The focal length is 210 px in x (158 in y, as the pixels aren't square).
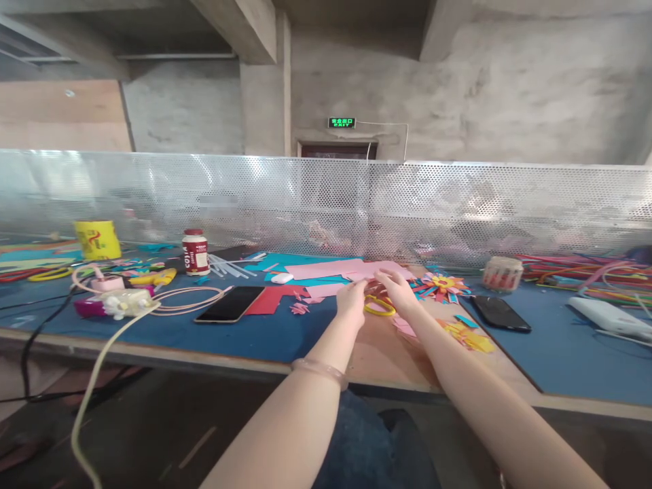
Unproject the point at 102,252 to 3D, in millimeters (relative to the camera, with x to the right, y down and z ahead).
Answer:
(-753, 36, 805)

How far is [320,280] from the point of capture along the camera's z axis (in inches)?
24.26

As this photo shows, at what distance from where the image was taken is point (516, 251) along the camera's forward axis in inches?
29.26

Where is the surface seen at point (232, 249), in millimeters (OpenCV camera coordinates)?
(-395, 30, 962)

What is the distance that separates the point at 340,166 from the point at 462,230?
546 mm

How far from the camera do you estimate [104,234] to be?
2.599ft

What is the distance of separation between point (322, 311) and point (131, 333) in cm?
31.6

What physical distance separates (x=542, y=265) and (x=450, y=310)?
1.644 feet

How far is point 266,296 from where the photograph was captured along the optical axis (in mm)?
504

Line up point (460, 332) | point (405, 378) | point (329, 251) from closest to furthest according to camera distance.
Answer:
point (405, 378)
point (460, 332)
point (329, 251)

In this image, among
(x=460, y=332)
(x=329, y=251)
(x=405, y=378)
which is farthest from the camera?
(x=329, y=251)

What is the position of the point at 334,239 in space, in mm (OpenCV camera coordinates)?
(39, -30, 876)

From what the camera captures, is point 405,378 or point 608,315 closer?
point 405,378

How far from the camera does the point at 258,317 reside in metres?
0.422

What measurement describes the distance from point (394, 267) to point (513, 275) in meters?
0.328

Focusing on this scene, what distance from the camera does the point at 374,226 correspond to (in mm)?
810

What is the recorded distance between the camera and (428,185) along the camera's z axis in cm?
72.2

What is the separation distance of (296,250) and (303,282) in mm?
355

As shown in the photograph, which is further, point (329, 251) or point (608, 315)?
point (329, 251)

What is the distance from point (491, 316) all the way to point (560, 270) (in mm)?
462

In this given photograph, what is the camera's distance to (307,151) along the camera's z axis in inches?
108.00

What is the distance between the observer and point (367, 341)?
344mm
